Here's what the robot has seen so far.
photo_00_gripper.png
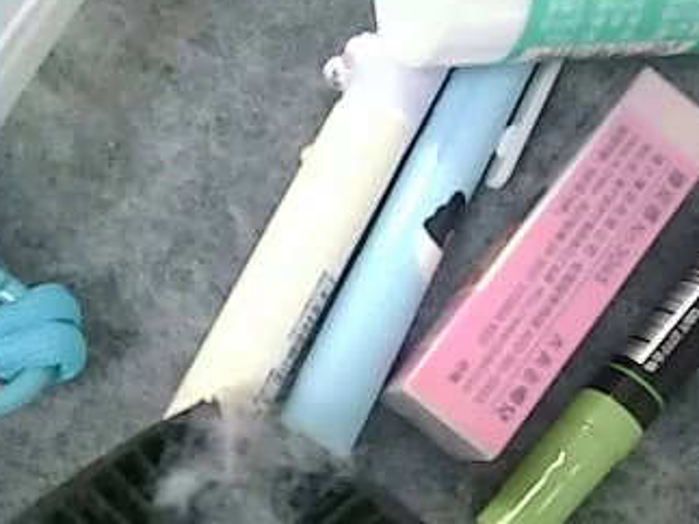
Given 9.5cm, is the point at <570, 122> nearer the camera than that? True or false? False.
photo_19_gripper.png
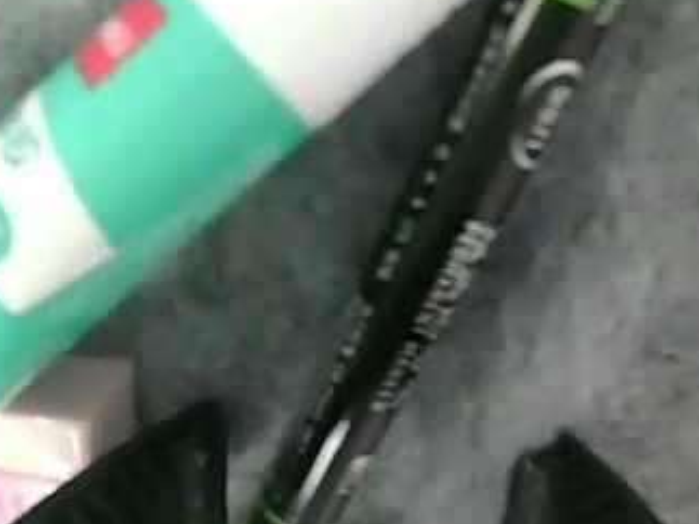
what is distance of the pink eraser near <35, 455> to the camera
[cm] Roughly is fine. 11cm.
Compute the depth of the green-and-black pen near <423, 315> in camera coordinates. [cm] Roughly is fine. 11cm.
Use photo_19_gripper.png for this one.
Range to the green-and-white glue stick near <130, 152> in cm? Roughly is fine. 9cm.
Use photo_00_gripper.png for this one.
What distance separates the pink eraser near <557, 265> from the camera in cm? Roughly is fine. 14cm.
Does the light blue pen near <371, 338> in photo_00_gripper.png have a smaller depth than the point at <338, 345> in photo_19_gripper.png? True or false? False.
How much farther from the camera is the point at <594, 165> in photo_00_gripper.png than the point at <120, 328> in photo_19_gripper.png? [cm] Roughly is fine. 2cm.
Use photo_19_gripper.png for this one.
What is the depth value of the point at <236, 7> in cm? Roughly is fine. 8cm.
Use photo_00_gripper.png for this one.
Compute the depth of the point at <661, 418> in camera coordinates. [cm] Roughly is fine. 15cm.
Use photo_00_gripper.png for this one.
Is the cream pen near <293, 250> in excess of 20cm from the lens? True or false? False.
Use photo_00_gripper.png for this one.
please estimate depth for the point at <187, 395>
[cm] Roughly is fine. 13cm.
